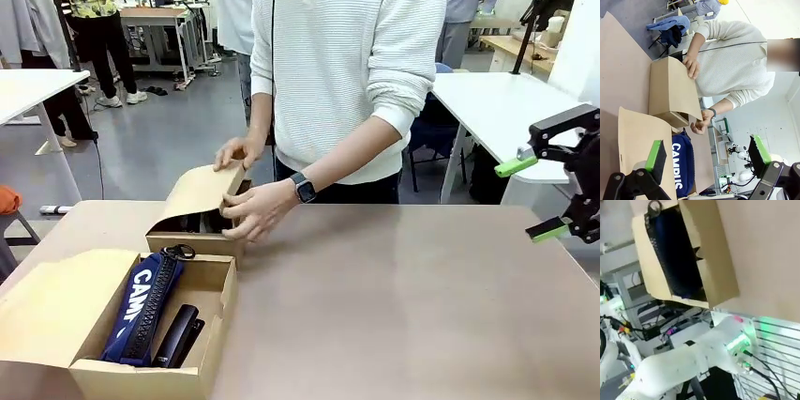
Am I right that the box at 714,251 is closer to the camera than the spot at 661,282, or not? Yes.
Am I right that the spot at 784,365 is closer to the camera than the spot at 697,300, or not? No.
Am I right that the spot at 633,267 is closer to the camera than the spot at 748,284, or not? No.
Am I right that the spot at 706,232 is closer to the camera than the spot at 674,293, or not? Yes.
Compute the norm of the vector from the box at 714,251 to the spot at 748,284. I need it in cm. 10.0 cm.
